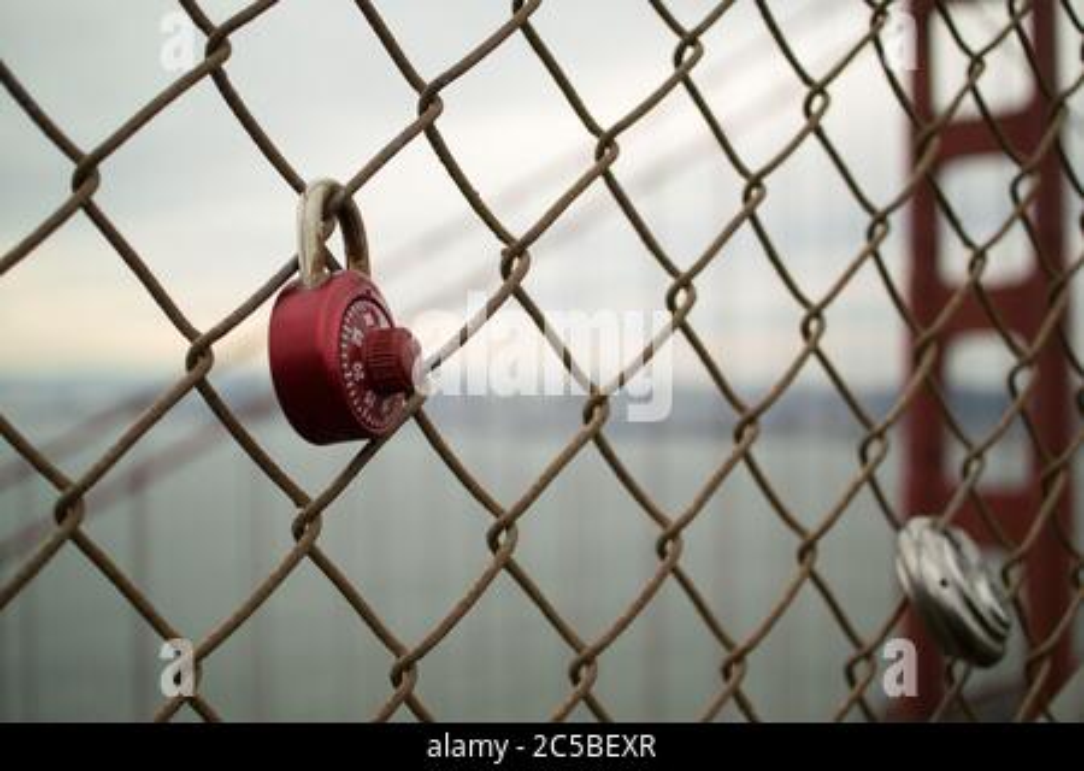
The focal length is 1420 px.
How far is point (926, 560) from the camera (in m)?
0.633
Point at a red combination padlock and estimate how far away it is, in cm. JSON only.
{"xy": [338, 336], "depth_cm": 39.9}
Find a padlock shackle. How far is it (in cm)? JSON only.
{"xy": [323, 230], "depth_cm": 41.5}
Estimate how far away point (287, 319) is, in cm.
40.1
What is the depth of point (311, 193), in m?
0.413
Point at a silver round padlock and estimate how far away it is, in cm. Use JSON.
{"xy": [952, 591], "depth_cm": 62.4}
